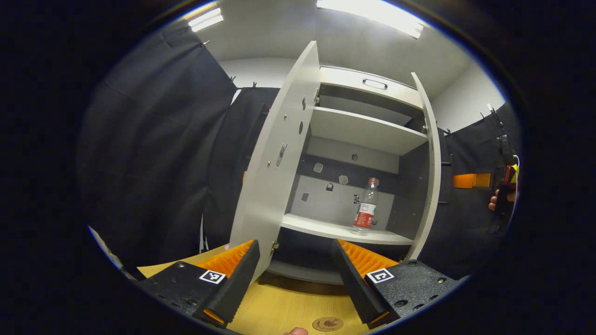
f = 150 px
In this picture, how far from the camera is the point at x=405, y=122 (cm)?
57.7
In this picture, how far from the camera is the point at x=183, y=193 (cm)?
69.8
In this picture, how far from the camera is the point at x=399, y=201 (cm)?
54.9
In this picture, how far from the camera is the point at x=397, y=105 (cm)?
48.5
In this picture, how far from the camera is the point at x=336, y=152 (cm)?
70.4
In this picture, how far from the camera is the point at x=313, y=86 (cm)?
39.8
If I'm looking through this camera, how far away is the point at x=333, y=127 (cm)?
60.0
